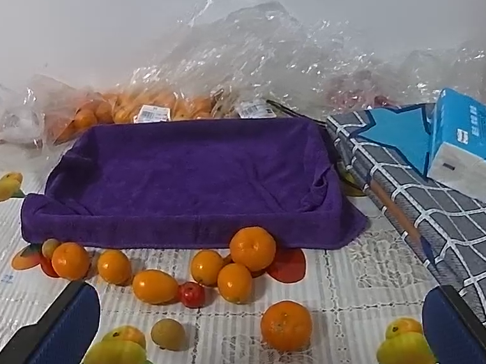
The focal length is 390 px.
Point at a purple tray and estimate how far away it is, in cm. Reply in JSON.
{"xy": [183, 175], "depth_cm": 50.1}
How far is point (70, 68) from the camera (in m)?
0.658
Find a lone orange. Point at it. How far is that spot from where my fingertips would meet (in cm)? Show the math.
Where the fingertips would meet: at (264, 283), depth ≈ 12.9 cm
Lone orange: at (285, 324), depth ≈ 29.4 cm
Ahead = object depth - fingertip depth = 29.4 - 12.9 = 16.5 cm
Right of the fingertips ≈ 1.8 cm
Down from the fingertips ≈ 8.1 cm
Total distance = √(ahead² + right² + down²) = √(16.5² + 1.8² + 8.1²) = 18.5 cm
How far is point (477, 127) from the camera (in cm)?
44.1
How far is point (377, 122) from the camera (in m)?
0.514
